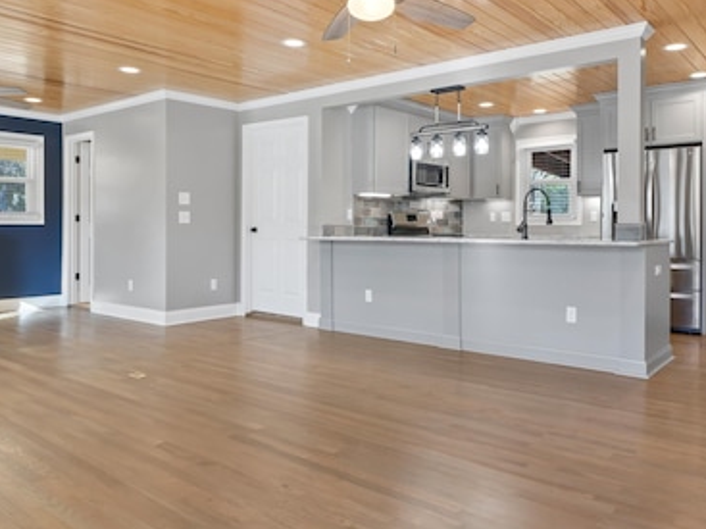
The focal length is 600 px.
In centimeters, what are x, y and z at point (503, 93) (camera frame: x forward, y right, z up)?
(622, 160, 182)

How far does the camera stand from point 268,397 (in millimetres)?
3827

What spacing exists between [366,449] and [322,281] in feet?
10.9

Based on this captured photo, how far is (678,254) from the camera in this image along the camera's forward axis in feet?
18.7

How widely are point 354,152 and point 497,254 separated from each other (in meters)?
2.30

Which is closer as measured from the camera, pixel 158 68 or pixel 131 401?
pixel 131 401

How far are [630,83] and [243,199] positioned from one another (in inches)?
174

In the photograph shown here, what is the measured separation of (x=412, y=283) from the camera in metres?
5.44

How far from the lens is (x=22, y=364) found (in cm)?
474

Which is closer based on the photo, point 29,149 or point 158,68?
point 158,68

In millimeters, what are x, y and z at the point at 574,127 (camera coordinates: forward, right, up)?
(7422, 2811, 1739)

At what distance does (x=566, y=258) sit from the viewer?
4446 mm

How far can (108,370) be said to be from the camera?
4.57 metres

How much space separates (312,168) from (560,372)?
10.8ft

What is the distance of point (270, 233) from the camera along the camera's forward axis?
270 inches

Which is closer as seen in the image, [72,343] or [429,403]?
[429,403]

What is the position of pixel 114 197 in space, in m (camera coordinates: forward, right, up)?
(7.20, -2.80, 0.81)

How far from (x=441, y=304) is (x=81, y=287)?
5.24 metres

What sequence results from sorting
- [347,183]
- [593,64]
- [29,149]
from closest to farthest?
[593,64], [347,183], [29,149]

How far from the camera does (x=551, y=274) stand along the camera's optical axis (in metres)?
4.53

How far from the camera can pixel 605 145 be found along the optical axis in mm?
6235

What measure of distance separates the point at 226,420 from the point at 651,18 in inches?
147

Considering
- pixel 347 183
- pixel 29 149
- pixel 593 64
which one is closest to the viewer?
pixel 593 64
